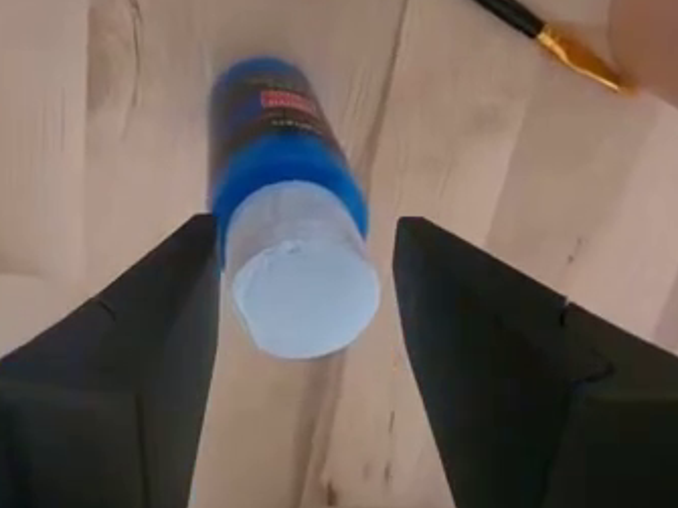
[INFO] sideways and up-down end effector shift to the blue paint bottle at 292,191: Left by 0 cm, up by 1 cm
[INFO] the blue paint bottle at 292,191 depth from viewpoint: 11 cm
